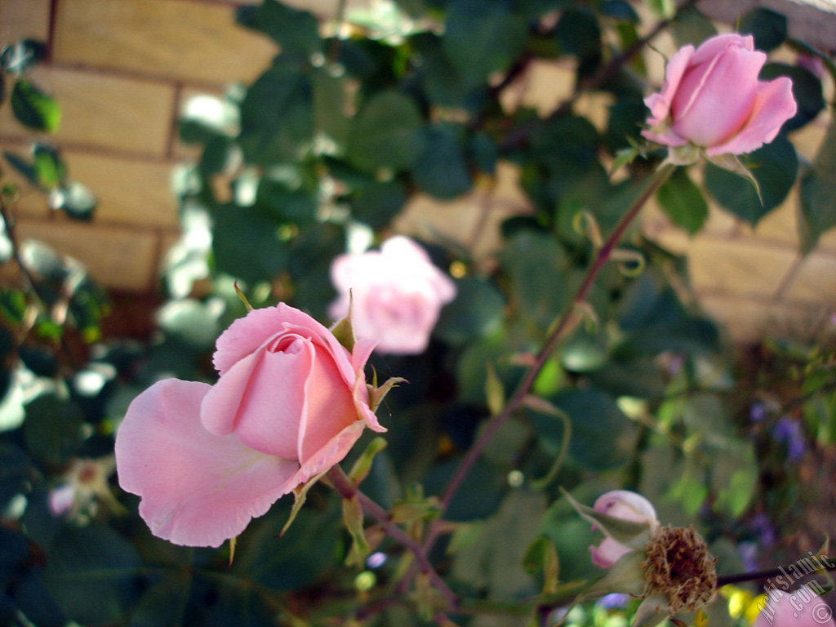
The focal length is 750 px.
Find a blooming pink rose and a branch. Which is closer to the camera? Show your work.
Blooming pink rose: at (243, 426), depth: about 19.7 cm
Branch: at (390, 530), depth: about 25.2 cm
Comparison: 19.7 < 25.2
Answer: blooming pink rose
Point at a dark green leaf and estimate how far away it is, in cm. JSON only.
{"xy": [277, 114], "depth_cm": 44.1}
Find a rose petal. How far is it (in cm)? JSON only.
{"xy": [193, 469], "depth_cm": 20.4}
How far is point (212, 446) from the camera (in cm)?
20.7
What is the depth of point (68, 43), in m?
0.576
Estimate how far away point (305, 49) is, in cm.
44.2
